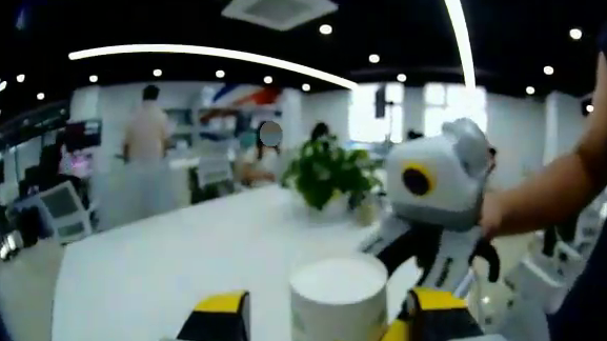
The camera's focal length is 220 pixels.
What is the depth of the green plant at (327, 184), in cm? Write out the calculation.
True size ~ 26.4 cm
Opposite edges: (312, 207), (351, 150)
Apparent size = sqrt((351 - 312)**2 + (207 - 150)**2) = 69 px
Distance = focal length * true size / apparent size = 220 * 26.4 / 69 = 84.2 cm
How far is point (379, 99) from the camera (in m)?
2.09
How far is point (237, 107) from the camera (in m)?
5.18
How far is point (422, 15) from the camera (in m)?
2.15
